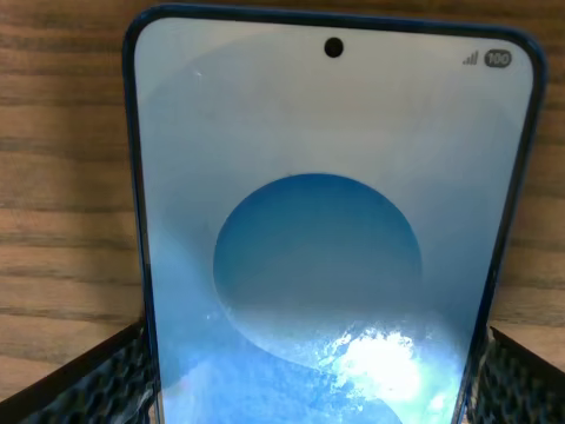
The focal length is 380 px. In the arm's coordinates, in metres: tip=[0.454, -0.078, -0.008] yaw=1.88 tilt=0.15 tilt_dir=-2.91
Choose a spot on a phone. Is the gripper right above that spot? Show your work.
Phone: at (332, 127)
Spot straight below the gripper: (310, 347)
Offset right in the image ≈ 0.004 m
Offset up in the image ≈ 0.054 m
Image right, in the arm's axes = (cos(yaw), sin(yaw)) = (cos(1.88), sin(1.88)) = (-0.304, 0.953)
Image up, in the arm's axes = (-sin(yaw), cos(yaw)) = (-0.953, -0.304)
Move = offset right × image right + offset up × image up = 0.004 × (-0.304, 0.953) + 0.054 × (-0.953, -0.304) = (-0.053, -0.013) m
New position = tip + move = (0.454, -0.078) + (-0.053, -0.013) = (0.401, -0.091) m
Distance to move = √((-0.053)² + (-0.013)²) = 0.055 m
Lined up (within 0.02 m)? 0.055 ≥ 0.02, so no
